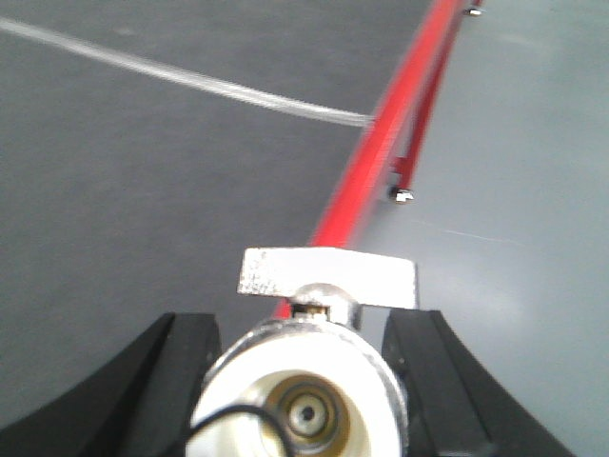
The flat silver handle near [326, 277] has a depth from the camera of 133 mm.
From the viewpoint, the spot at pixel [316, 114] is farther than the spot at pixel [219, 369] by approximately 568 mm.
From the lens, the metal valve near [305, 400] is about 102 mm away.
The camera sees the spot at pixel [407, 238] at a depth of 1532 mm.
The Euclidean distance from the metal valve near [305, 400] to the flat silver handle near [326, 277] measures 39 mm.
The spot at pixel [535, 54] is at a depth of 2163 mm.
